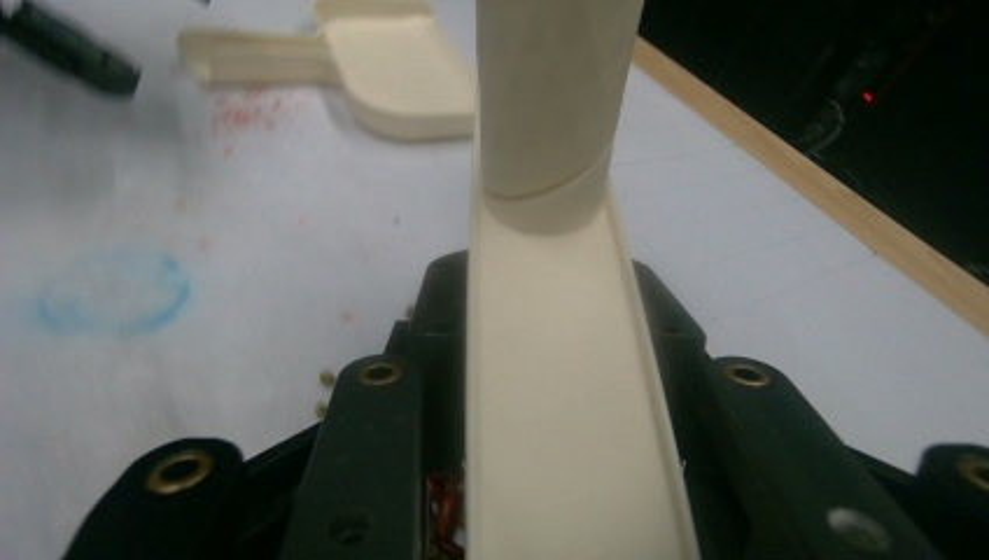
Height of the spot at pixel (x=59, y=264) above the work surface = 0.000 meters
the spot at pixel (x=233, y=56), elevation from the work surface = 0.018 meters
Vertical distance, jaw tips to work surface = 0.084 meters
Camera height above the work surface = 0.167 meters
